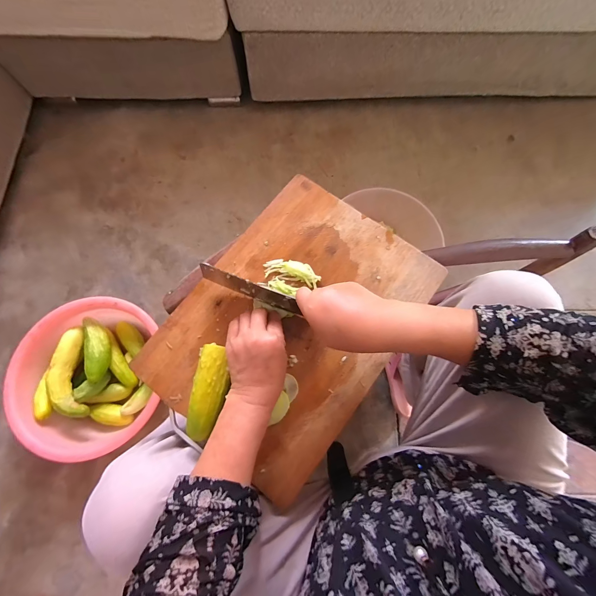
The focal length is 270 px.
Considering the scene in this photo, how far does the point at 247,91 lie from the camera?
37.26 inches

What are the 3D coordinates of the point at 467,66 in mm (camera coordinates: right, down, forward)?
(523, -713, 848)

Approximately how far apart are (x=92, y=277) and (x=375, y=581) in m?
0.979

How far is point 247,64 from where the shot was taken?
0.845 meters

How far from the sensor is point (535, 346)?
0.236 metres

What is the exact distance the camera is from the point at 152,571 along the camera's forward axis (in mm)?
234

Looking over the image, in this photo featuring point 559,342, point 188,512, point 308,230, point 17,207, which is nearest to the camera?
point 559,342

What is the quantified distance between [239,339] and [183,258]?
24.27 inches

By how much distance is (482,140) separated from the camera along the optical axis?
0.950 meters

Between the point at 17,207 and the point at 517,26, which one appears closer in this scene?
the point at 517,26

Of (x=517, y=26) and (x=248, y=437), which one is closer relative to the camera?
(x=248, y=437)

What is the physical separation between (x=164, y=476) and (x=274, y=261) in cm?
30.3

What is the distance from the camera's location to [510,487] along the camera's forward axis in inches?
8.67

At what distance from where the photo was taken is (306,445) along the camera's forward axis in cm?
36.0

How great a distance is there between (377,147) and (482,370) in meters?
0.900

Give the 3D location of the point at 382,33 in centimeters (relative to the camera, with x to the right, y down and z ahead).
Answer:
(23.0, -72.3, 75.0)

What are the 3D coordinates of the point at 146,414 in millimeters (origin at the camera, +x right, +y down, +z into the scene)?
(-351, 269, 635)

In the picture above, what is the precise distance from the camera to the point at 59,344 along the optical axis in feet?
2.242

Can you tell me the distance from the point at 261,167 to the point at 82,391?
83.0 centimetres

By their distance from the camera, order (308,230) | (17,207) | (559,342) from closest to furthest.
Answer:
(559,342) → (308,230) → (17,207)

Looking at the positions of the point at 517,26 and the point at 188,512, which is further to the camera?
the point at 517,26

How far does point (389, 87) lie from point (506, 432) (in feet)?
3.436

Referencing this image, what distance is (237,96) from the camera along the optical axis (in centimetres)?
94.6
